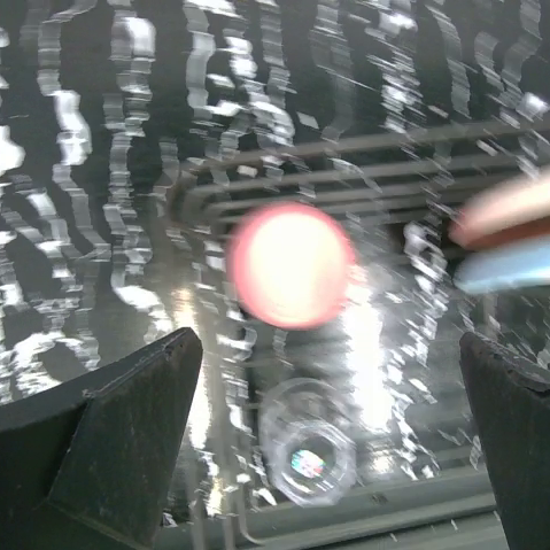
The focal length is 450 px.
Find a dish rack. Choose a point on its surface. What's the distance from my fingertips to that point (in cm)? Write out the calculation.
Where the fingertips would meet: pixel (332, 338), depth ~ 14.9 cm
Dish rack: pixel (394, 188), depth ~ 34.7 cm
Ahead = object depth - fingertip depth = 34.7 - 14.9 = 19.8 cm
Right of the fingertips ~ 4.6 cm
Down from the fingertips ~ -9.0 cm
Total distance = sqrt(ahead**2 + right**2 + down**2) = sqrt(19.8**2 + 4.6**2 + (-9.0)**2) = 22.2 cm
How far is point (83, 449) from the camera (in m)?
0.078
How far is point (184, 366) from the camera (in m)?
0.130
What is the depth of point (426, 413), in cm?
35.8
